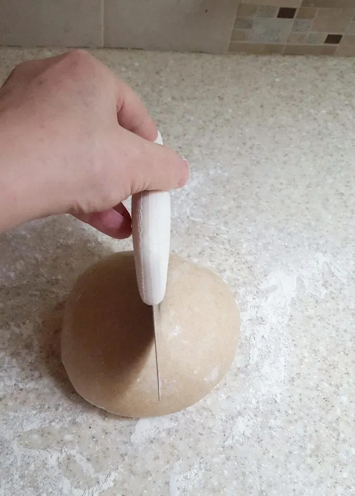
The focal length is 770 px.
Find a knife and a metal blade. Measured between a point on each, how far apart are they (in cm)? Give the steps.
Knife: pixel (153, 252), depth ≈ 56.2 cm
Metal blade: pixel (156, 342), depth ≈ 59.4 cm
Offset in the image plane ≈ 6.9 cm
Depth offset = 59.4 - 56.2 = 3.2 cm
Straight-line distance = sqrt(offset in the image plane^2 + depth offset^2) = sqrt(6.9^2 + 3.2^2) = 7.6 cm
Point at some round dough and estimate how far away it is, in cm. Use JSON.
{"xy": [130, 337], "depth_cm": 61.3}
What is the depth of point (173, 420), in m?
0.674
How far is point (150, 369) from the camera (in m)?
0.618
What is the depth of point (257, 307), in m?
0.725
